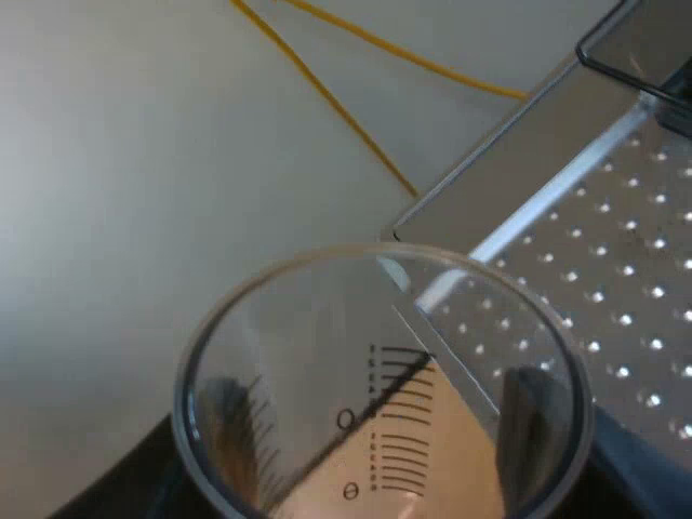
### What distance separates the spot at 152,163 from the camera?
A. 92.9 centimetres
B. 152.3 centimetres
A

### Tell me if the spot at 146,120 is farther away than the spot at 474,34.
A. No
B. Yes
A

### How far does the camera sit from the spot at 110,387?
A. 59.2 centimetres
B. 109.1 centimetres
B

